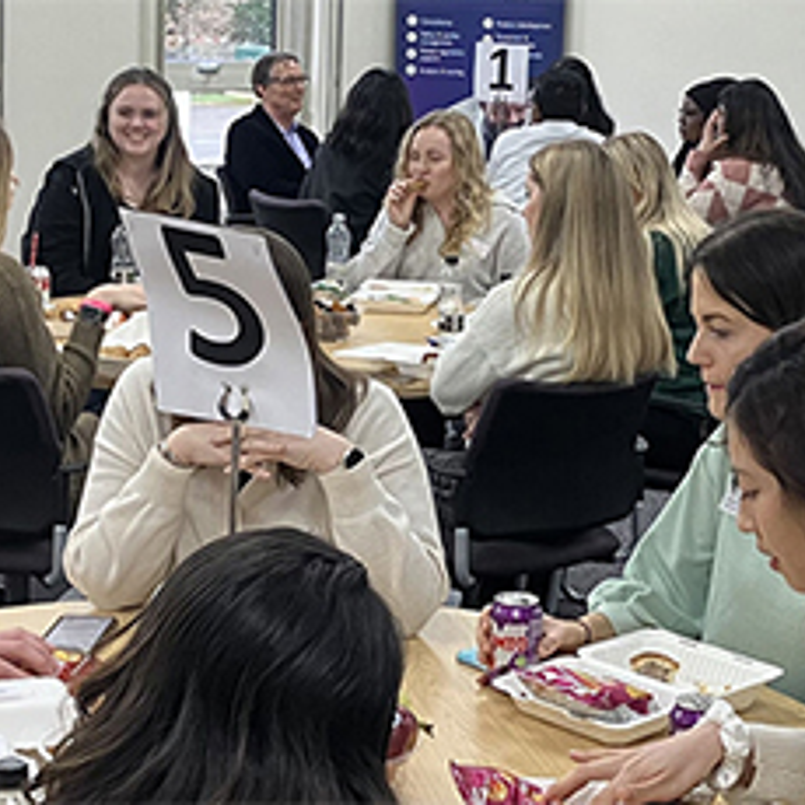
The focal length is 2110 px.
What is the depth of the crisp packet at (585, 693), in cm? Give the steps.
Edges: (516, 675), (651, 708)
True size ≈ 16.3 cm
Apparent size = √((651 - 516)² + (708 - 675)²) = 139 px
Depth = focal length · true size / apparent size = 2110 · 16.3 / 139 = 247.4 cm
